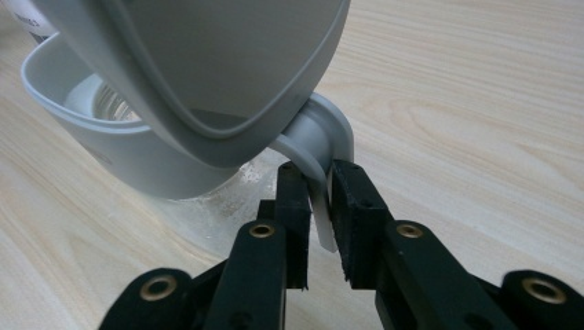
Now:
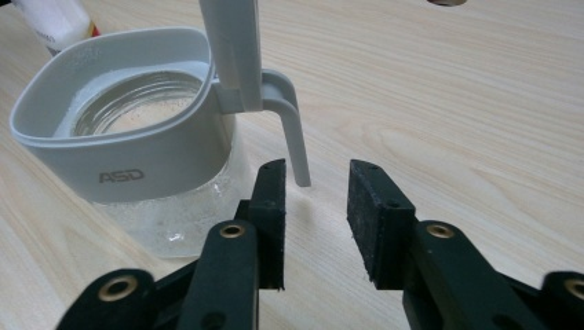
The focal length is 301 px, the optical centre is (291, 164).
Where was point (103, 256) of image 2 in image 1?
[115, 265]
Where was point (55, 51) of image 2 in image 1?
[41, 37]
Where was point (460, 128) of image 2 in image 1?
[499, 101]
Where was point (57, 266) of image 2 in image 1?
[64, 278]
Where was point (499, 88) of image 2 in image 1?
[538, 54]
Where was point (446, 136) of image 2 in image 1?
[485, 111]
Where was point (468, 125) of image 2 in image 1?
[508, 97]
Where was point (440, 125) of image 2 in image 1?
[476, 99]
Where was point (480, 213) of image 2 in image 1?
[534, 195]
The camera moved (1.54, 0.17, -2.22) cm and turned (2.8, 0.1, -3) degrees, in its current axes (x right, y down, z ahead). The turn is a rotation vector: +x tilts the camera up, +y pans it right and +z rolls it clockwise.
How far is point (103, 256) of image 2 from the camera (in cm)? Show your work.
Same point in image 1: (115, 265)
Lens distortion: small
With the camera's turn undone = (115, 265) rotated by (-2.8, -0.1, 3) degrees = (106, 272)
Shift in y = 272 - 256 = 16 px
Pixels from centre = 272 - 164 = 108 px
Depth = (focal length * move down - pixels from centre * move ahead) / shift = (301 * 0.17 - 108 * (-2.22)) / 16 = (51.17 - (-239.76)) / 16 = 290.93 / 16 = 18.2 cm
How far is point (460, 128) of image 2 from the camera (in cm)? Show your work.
Same point in image 1: (499, 101)
Lens distortion: small
With the camera's turn undone = (499, 101) rotated by (-2.8, -0.1, 3) degrees = (499, 127)
Shift in x = 499 - 460 = 39 px
Pixels from centre = 499 - 291 = 208 px
Depth = (focal length * move right - pixels from centre * move ahead) / shift = (301 * 1.54 - 208 * (-2.22)) / 39 = (463.54 - (-461.76)) / 39 = 925.3 / 39 = 23.7 cm
